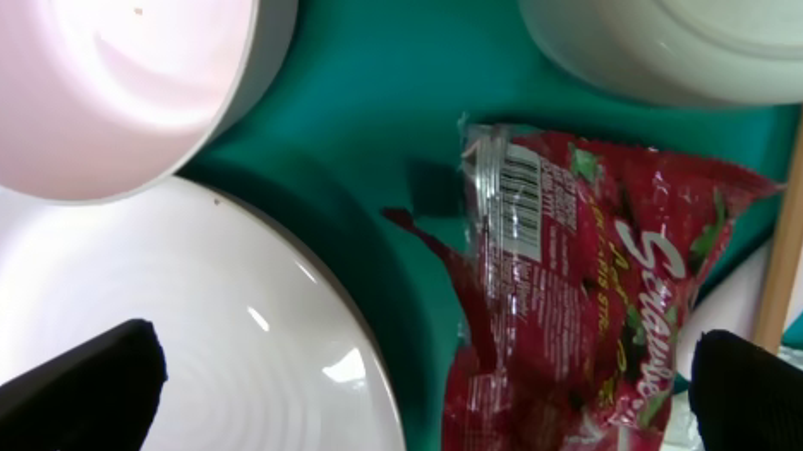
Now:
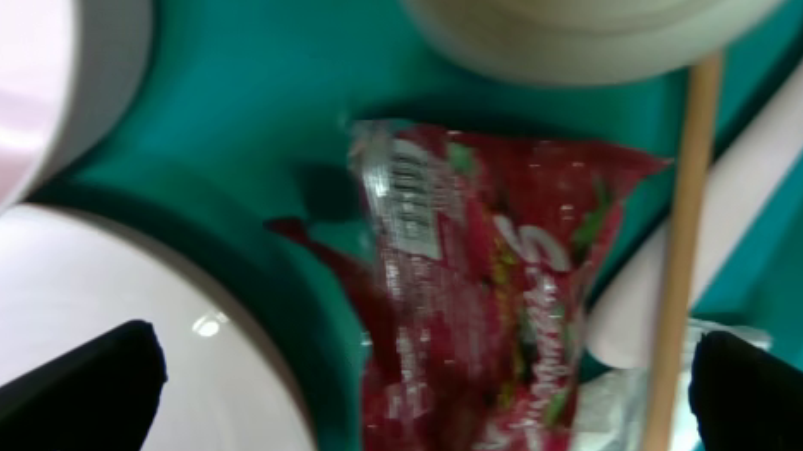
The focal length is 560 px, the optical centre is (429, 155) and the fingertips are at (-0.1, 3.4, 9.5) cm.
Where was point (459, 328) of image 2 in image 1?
[551, 328]
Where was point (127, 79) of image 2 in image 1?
[273, 70]
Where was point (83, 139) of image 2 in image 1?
[228, 121]
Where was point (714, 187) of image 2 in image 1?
out of view
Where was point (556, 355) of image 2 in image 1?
[663, 357]
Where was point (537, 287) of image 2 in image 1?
[654, 290]
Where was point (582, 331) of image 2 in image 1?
[685, 339]
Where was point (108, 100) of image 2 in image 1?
[259, 87]
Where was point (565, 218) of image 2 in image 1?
[686, 228]
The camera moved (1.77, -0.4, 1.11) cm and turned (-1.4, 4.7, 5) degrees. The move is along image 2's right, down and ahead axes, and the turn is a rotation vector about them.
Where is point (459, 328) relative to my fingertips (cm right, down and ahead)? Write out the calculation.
Match in image 1: (551, 328)
Lens distortion: small
Corrected for the turn = (551, 328) rotated by (1.4, -4.7, -5) degrees = (517, 302)
Shift in x = 517 - 459 = 58 px
Pixels from centre = 517 - 429 = 88 px
Depth = (focal length * move right - pixels from centre * move ahead) / shift = (560 * 1.77 - 88 * 1.11) / 58 = (991.2 - 97.68) / 58 = 893.52 / 58 = 15.4 cm
Right of the camera = (x - centre x) * depth / focal length = (459 - 429) * 15.4 / 560 = 0.8 cm
Down from the camera = (y - centre y) * depth / focal length = (328 - 155) * 15.4 / 560 = 4.8 cm
From the fingertips = (right, down, depth) - fingertips = (0.8, 4.8, 15.4) - (-0.1, 3.4, 9.5) = (0.9, 1.4, 5.9) cm
Would the fingertips close on that exact spot? no
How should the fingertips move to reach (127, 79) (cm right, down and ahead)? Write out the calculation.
Match in image 1: (273, 70)
Lens distortion: small
Corrected for the turn = (273, 70) rotated by (1.4, -4.7, -5) degrees = (214, 70)
Shift in x = 214 - 127 = 87 px
Pixels from centre = 214 - 429 = -215 px
Depth = (focal length * move right - pixels from centre * move ahead) / shift = (560 * 1.77 - (-215) * 1.11) / 87 = (991.2 - (-238.65)) / 87 = 1229.85 / 87 = 14.1 cm
Right of the camera = (x - centre x) * depth / focal length = (127 - 429) * 14.1 / 560 = -7.6 cm
Down from the camera = (y - centre y) * depth / focal length = (79 - 155) * 14.1 / 560 = -1.9 cm
From the fingertips = (right, down, depth) - fingertips = (-7.6, -1.9, 14.1) - (-0.1, 3.4, 9.5) = (-7.5, -5.3, 4.6) cm
Would the fingertips close on that exact spot? no
